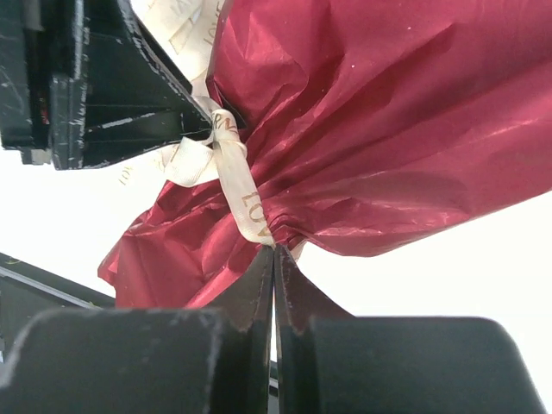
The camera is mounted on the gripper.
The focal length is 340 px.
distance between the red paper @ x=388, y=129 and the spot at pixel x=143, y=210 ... 23 cm
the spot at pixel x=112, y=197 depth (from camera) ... 33 cm
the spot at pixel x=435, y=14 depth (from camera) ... 20 cm
